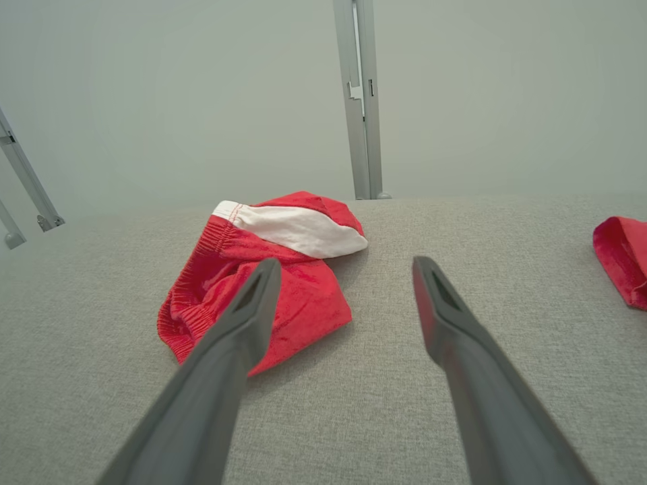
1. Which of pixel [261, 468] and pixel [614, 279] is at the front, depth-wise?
pixel [261, 468]
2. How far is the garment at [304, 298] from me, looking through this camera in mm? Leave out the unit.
240
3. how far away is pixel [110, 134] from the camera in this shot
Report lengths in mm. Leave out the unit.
906
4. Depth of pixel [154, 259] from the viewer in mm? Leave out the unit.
412
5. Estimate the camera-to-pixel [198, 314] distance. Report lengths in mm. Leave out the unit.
241
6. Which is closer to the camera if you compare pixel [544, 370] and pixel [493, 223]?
pixel [544, 370]
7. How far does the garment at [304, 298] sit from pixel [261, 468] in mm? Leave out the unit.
106
